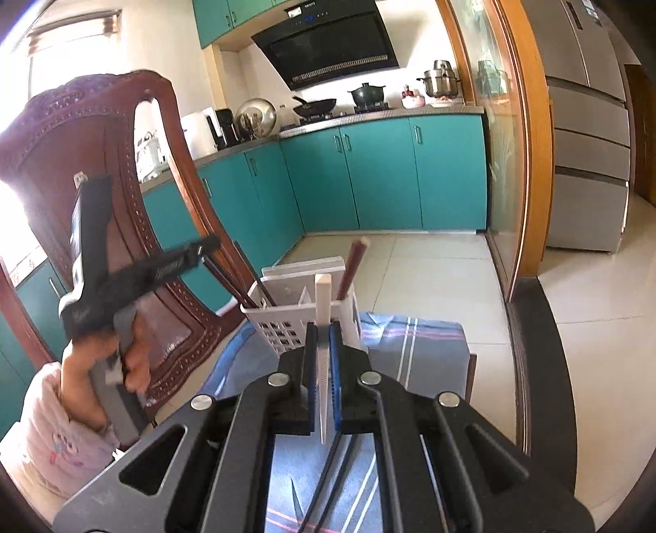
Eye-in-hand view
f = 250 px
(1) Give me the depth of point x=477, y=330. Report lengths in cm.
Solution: ~83.4 cm.
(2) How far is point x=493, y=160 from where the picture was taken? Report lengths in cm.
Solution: ~101.8 cm.
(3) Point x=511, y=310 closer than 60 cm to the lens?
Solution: Nope.
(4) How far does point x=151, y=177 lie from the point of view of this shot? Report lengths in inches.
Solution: ~32.5 in.
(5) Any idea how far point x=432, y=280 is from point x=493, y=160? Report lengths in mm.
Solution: ~728 mm.
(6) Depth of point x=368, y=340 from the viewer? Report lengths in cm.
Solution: ~40.4 cm.
